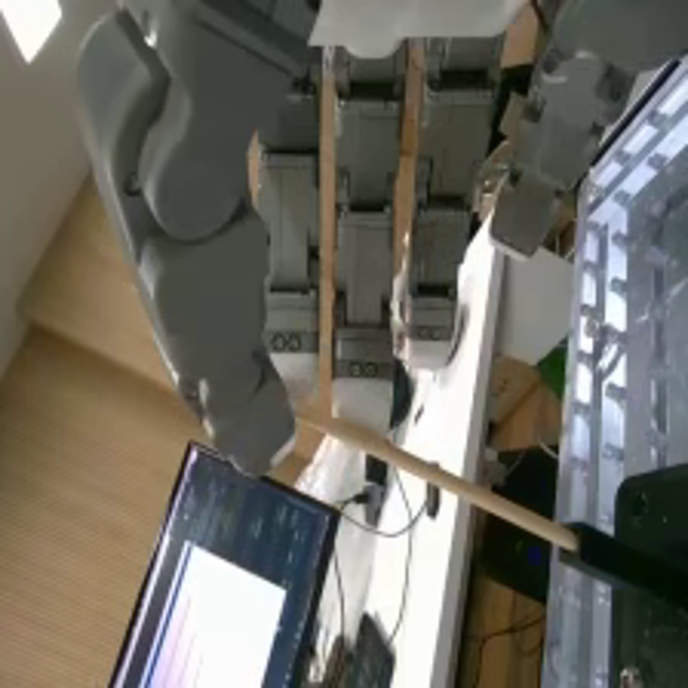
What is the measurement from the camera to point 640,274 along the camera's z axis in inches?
8.95

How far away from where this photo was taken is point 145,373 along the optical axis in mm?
2357

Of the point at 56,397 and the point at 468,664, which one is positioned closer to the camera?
the point at 468,664

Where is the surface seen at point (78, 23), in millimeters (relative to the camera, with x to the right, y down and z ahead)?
(-1408, -1256, 2177)

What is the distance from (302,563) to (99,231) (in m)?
2.344

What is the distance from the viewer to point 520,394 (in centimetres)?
186.3

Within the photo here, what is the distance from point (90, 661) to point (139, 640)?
6.041ft

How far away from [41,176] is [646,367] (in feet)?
9.048

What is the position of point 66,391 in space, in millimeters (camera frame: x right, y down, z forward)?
(-1644, 216, 2429)

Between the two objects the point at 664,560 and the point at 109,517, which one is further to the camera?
the point at 109,517

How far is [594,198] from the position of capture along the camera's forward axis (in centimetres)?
28.9

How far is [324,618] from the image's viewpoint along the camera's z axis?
1.004 m

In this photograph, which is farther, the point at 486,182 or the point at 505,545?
the point at 486,182

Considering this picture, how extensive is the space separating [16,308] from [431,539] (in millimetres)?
2625

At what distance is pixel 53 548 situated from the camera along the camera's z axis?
2.219 metres

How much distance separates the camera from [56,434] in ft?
7.749

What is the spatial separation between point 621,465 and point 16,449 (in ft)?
9.515

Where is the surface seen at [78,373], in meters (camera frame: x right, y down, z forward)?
(-1.596, 0.137, 2.467)

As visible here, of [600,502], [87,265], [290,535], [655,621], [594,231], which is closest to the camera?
[655,621]

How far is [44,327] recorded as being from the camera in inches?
91.68

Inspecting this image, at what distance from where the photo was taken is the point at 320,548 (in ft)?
2.625

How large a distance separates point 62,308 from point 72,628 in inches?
50.33

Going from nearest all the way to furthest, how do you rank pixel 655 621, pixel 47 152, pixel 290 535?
pixel 655 621, pixel 290 535, pixel 47 152
